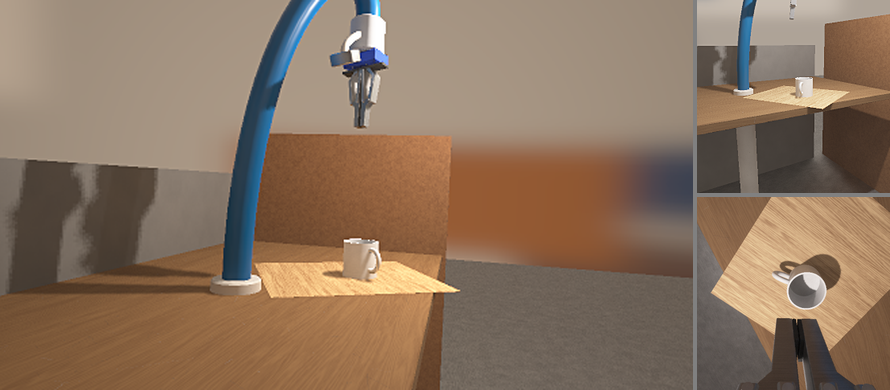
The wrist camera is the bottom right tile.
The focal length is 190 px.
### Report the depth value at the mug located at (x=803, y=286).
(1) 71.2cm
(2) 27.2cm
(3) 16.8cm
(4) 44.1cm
4

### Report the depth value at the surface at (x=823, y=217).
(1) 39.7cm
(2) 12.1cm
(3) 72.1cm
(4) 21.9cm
1

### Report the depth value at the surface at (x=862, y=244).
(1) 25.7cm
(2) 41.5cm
2

